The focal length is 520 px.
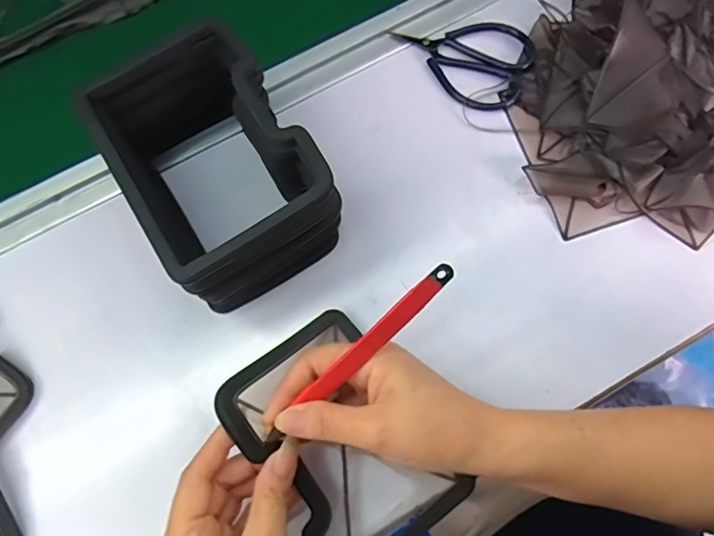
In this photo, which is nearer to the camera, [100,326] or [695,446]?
[695,446]

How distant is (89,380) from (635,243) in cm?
39.0

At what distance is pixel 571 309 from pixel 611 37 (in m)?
0.191

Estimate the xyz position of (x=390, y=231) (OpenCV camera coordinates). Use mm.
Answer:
(24, -26, 373)

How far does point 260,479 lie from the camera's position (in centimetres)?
28.5

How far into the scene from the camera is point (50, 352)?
1.232 ft

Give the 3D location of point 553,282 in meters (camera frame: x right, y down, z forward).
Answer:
(0.138, 0.010, 0.354)

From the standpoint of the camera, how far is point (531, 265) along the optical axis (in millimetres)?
358

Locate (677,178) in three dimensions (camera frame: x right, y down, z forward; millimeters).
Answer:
(221, -62, 343)

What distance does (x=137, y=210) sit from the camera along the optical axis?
302 millimetres

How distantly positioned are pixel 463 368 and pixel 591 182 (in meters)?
0.160

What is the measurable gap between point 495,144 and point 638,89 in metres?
0.104

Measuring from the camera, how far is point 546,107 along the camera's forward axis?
0.385 metres

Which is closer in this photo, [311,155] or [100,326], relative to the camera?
[311,155]

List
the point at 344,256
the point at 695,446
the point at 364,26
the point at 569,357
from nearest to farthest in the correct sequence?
the point at 695,446 < the point at 569,357 < the point at 344,256 < the point at 364,26

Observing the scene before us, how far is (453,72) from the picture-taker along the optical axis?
404 mm

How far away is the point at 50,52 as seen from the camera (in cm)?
45.7

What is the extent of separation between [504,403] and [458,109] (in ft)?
0.723

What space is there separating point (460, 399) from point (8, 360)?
30.9cm

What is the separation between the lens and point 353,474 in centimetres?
32.1

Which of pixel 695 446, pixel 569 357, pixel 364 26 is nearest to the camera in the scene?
pixel 695 446

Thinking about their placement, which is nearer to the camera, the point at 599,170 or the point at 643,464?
the point at 643,464

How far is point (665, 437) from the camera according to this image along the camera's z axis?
275 millimetres
